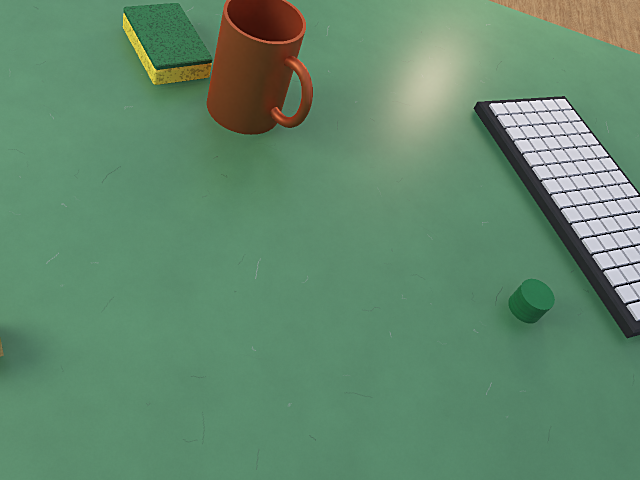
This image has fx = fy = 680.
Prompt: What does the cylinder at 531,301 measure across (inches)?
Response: 1.5

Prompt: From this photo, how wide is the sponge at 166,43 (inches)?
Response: 2.5

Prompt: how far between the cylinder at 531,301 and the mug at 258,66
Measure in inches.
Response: 12.2

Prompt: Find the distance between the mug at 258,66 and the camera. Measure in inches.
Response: 23.0

